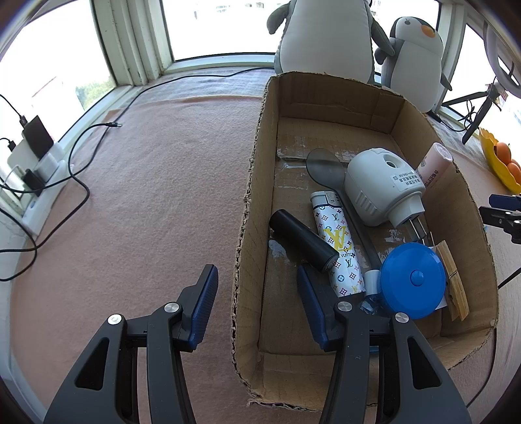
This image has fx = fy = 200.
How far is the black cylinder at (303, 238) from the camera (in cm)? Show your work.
Real size ≈ 1.5 cm
Opposite edges: (296, 248), (311, 230)
Size in the image = √((311 - 296)² + (248 - 230)²) = 23 px
Depth = focal length × real size / size in the image = 200 × 1.5 / 23 = 13.0 cm
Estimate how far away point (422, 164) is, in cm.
11.3
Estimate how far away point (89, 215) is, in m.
0.17
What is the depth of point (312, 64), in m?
0.24
